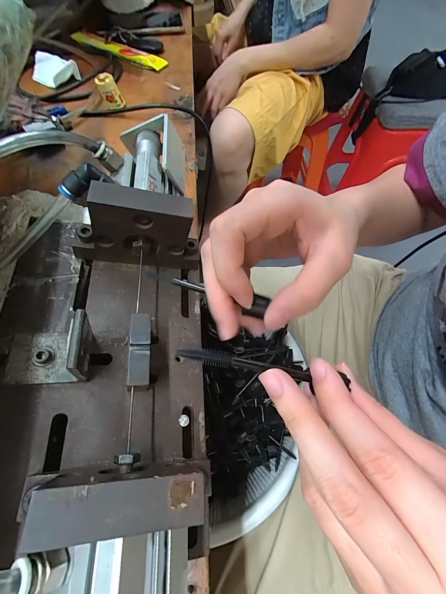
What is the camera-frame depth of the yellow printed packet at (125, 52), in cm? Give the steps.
Edge pixels: (72, 34), (165, 67)
Real size across the view ~ 17.6 cm
Size in pixels = sqrt((165 - 72)**2 + (67 - 34)**2) = 99 px
Focal length ~ 270 px
Depth = focal length * real size / size in pixels = 270 * 17.6 / 99 = 48.0 cm
